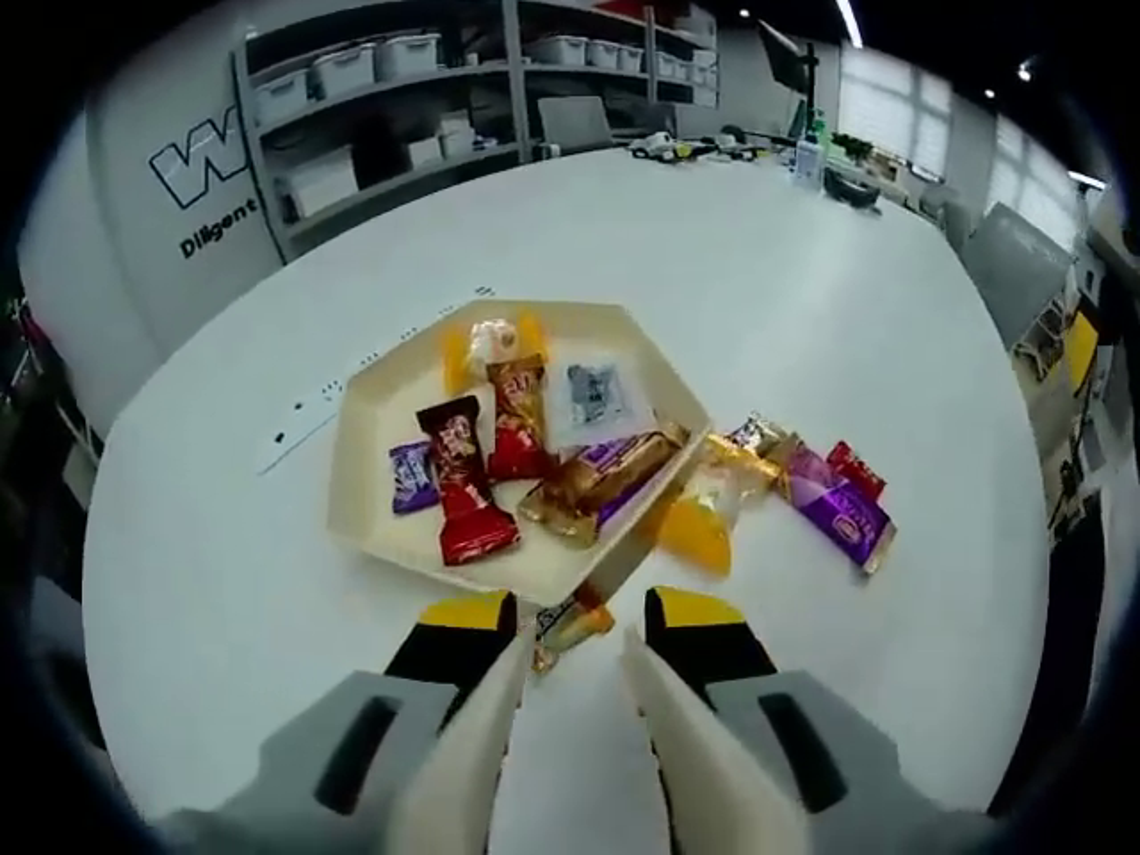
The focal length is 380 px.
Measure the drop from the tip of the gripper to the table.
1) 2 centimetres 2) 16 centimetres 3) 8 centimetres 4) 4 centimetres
4) 4 centimetres

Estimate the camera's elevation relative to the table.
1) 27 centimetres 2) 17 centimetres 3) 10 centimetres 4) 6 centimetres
2) 17 centimetres

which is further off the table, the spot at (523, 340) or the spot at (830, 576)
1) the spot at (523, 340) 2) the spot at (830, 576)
1) the spot at (523, 340)

